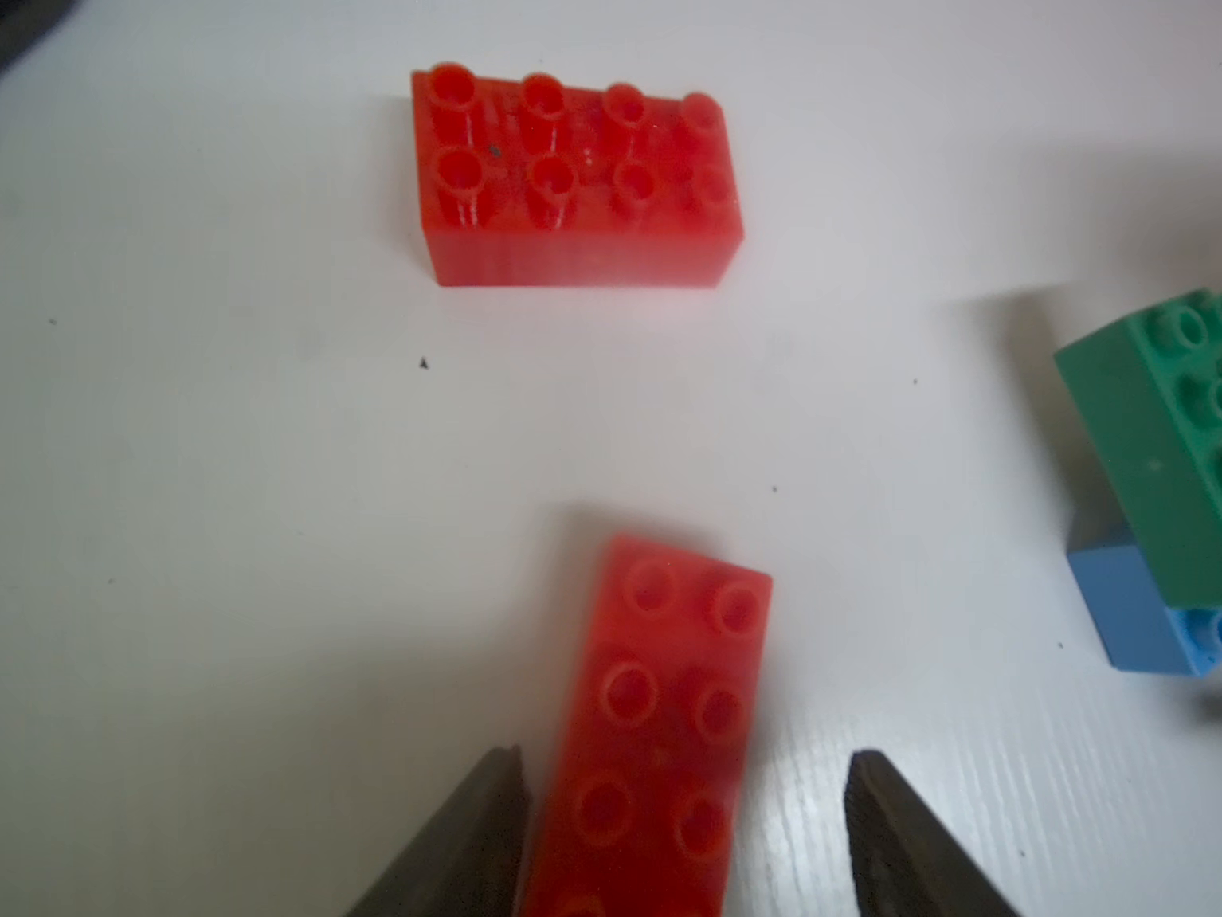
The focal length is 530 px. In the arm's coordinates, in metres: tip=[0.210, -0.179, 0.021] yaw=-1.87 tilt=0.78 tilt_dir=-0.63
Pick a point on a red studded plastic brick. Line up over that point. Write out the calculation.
Red studded plastic brick: pixel (667, 704)
Spot straight below the gripper: (687, 777)
Gap right in the image ≈ -0.006 m
Gap up in the image ≈ 0.013 m
Image right, in the arm's axes = (cos(yaw), sin(yaw)) = (cos(-1.87), sin(-1.87)) = (-0.295, -0.956)
Image up, in the arm's axes = (-sin(yaw), cos(yaw)) = (0.956, -0.295)
Move = gap right · image right + gap up · image up = -0.006 · (-0.295, -0.956) + 0.013 · (0.956, -0.295) = (0.014, 0.002) m
Goal = tip + move = (0.210, -0.179) + (0.014, 0.002) = (0.224, -0.177) m
Length of the move = √(0.014² + 0.002²) = 0.014 m
Already lined up (within 0.02 m)? 0.014 < 0.02, so yes
